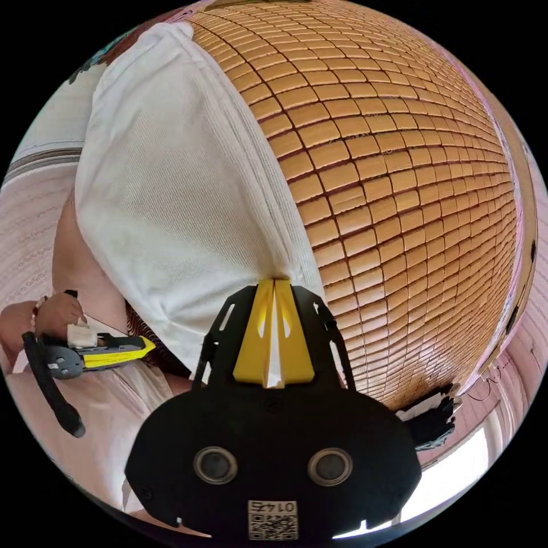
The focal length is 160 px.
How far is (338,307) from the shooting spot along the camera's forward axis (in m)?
0.146
